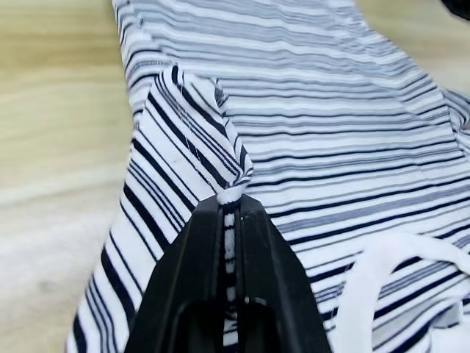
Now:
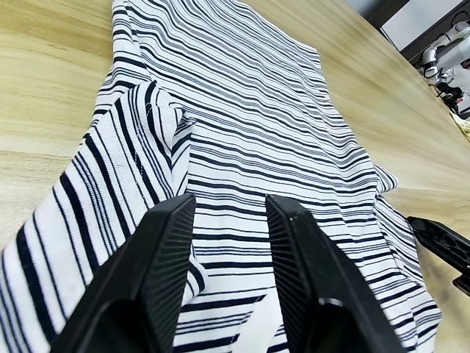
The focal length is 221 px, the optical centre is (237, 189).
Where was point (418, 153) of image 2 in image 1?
out of view
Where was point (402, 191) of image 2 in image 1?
out of view
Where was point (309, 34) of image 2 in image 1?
out of view
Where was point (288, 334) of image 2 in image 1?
on the gripper
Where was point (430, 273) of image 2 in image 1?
out of view
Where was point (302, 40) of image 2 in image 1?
out of view
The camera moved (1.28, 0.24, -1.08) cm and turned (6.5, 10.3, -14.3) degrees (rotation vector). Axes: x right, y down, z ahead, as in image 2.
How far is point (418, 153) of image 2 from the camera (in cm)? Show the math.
Match in image 1: out of view, so can't triangulate
Estimated depth ≈ 49.6 cm
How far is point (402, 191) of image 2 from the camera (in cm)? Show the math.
Match in image 1: out of view, so can't triangulate
Estimated depth ≈ 35.1 cm
